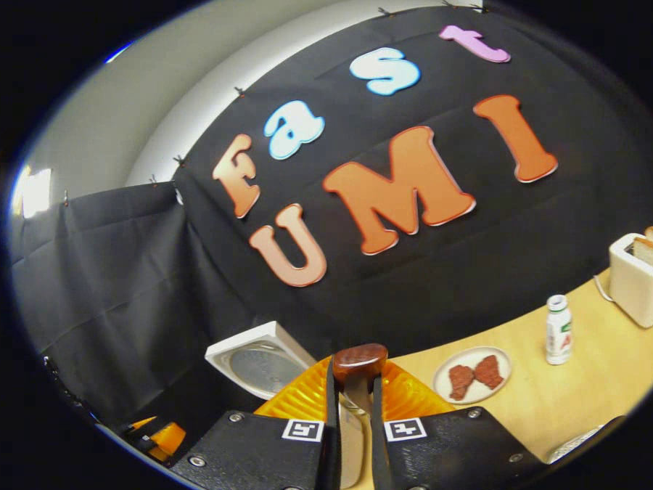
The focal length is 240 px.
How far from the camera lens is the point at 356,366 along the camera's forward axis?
0.103 m

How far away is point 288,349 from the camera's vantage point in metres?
0.358

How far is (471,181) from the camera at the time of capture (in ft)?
1.740

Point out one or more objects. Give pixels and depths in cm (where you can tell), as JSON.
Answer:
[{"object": "white bottle", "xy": [559, 329]}, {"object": "spoon", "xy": [358, 366], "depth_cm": 10.3}]

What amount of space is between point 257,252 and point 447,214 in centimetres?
75.3

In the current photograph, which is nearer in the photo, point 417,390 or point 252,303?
point 417,390

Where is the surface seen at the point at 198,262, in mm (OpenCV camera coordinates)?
(-648, 90, 1044)

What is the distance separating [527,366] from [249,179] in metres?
1.130

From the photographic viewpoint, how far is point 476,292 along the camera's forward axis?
0.598 metres

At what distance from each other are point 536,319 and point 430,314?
0.361 meters

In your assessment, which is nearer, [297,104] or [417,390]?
[417,390]

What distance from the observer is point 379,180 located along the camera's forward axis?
25.09 inches

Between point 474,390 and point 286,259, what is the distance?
0.800 m

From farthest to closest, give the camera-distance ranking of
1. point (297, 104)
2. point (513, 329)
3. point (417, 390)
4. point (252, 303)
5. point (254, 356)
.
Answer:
1. point (252, 303)
2. point (297, 104)
3. point (513, 329)
4. point (254, 356)
5. point (417, 390)

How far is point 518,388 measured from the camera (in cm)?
26.4

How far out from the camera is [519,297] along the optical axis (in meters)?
0.529

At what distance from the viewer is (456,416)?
0.175ft

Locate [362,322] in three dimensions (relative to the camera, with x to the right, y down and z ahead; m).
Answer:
(0.132, 0.333, 0.828)
